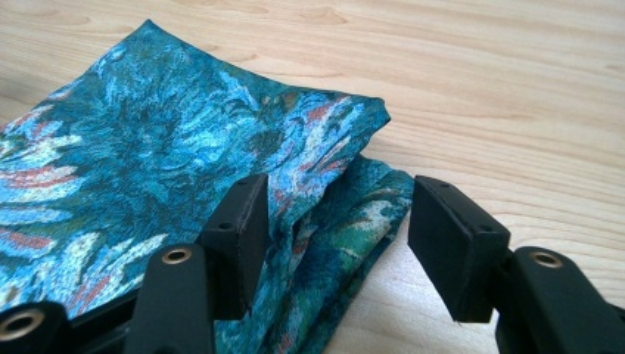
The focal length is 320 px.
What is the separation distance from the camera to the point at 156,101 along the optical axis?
0.172 meters

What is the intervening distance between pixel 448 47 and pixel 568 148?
10.0cm

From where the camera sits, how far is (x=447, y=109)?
18.6 cm

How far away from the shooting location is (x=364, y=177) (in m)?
0.141

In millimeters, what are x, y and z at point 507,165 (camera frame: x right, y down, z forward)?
(99, -6, 161)

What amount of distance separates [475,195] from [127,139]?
0.177 m

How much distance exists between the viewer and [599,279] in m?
0.127

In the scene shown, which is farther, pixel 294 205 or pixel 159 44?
pixel 159 44

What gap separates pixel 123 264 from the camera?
0.126 metres

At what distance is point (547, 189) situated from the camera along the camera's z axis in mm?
152

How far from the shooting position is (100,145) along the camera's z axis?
0.164 meters

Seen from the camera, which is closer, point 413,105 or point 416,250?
point 416,250

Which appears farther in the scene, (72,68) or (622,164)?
(72,68)

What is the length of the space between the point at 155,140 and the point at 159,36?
67mm

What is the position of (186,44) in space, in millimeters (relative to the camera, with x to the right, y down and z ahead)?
(-71, -75, 181)

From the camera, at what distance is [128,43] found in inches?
7.35

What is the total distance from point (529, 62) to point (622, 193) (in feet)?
0.328
